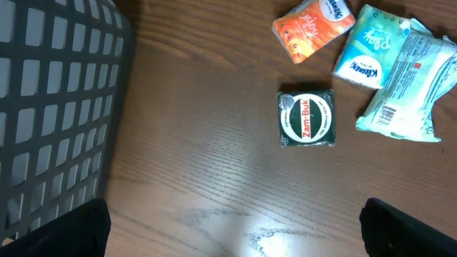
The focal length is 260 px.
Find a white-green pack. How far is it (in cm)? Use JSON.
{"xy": [434, 64], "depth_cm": 25.2}
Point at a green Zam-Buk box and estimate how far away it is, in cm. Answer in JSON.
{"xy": [306, 108], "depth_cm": 29.3}
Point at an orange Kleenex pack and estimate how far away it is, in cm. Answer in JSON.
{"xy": [321, 19], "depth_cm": 26.8}
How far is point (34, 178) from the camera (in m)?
0.216
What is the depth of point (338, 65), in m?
0.281
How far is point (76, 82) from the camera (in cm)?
23.4
